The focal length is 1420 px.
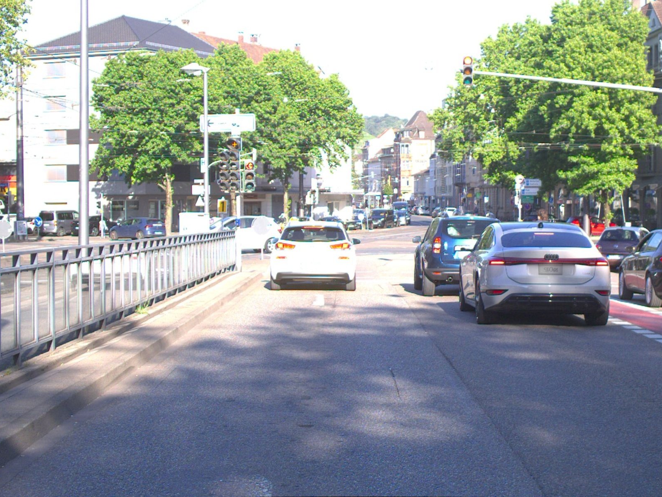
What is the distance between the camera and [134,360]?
13.7 m

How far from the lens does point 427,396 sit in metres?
12.4

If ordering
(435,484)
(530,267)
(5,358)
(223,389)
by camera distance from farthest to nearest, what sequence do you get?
(530,267), (223,389), (5,358), (435,484)

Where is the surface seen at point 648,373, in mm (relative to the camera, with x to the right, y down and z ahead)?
(3237, 1262, 14404)

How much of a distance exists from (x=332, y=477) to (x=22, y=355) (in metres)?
4.39

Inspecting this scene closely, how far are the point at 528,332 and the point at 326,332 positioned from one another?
275cm

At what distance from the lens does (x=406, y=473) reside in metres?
8.77

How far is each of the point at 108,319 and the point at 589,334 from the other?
6.80 metres

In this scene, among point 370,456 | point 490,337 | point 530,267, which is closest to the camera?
point 370,456

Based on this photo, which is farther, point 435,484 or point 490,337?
point 490,337

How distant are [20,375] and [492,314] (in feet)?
32.8

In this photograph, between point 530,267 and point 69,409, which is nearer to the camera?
point 69,409

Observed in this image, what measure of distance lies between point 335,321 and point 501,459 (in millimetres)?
11611

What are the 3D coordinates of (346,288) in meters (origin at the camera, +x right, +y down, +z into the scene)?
(0.34, 0.84, 30.03)

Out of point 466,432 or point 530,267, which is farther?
point 530,267

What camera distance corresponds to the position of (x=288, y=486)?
26.9 ft

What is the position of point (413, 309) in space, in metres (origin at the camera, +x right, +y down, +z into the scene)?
(1.38, 1.01, 23.59)

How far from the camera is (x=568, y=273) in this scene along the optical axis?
64.7 feet

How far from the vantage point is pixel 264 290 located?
96.1 feet

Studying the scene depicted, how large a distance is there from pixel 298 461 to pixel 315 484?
89 cm

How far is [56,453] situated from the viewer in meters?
9.13

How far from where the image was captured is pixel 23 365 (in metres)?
12.2

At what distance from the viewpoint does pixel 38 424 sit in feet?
31.2
